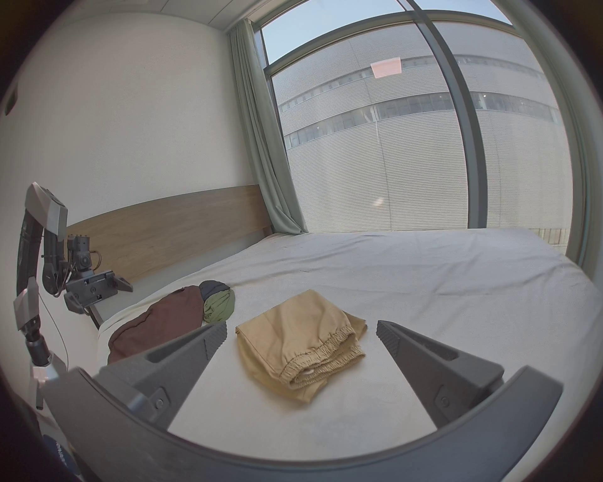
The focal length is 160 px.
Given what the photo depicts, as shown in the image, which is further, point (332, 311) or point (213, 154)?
point (213, 154)

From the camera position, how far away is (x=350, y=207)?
121.8 centimetres

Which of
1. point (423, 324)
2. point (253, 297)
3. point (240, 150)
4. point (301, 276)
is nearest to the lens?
point (423, 324)

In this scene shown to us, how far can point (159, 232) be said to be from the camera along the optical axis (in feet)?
2.44

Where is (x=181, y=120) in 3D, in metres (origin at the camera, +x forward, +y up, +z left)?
(0.826, 0.864, 0.853)

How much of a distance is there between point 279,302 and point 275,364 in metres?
0.26

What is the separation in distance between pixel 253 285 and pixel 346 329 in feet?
1.47

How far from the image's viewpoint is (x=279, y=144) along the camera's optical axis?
1169mm

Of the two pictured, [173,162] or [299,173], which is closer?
[173,162]

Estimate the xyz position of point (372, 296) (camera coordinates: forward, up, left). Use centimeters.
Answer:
(42.8, -15.7, -20.5)

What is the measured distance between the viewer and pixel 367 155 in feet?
3.41

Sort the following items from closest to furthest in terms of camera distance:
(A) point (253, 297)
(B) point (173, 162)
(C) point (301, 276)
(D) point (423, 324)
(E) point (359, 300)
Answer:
1. (D) point (423, 324)
2. (E) point (359, 300)
3. (A) point (253, 297)
4. (C) point (301, 276)
5. (B) point (173, 162)

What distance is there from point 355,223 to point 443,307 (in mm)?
982

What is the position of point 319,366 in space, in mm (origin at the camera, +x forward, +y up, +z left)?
(235, -214, -32)

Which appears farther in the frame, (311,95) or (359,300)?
(311,95)

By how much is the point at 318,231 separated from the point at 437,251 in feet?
3.11

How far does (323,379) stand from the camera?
0.722ft

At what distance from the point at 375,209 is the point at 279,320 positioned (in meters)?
1.07

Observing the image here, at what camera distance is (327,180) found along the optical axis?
123.6 centimetres

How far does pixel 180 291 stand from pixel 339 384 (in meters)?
0.64

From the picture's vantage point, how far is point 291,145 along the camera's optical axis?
1.28m

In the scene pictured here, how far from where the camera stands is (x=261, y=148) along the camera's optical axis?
1.21 m

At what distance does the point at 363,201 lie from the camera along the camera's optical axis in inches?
45.52
